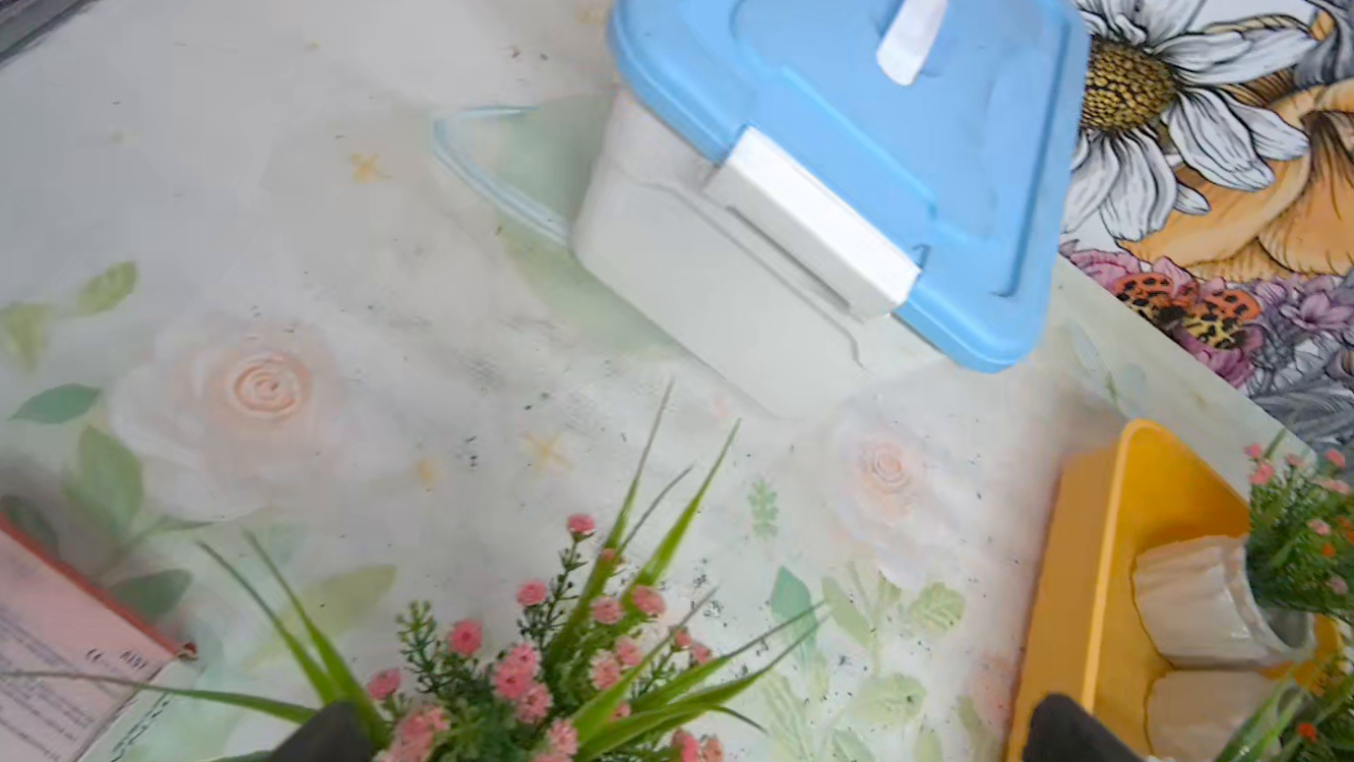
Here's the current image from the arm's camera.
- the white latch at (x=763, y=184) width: 3.0 cm.
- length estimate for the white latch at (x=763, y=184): 9.2 cm.
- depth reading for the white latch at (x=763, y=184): 27.7 cm.
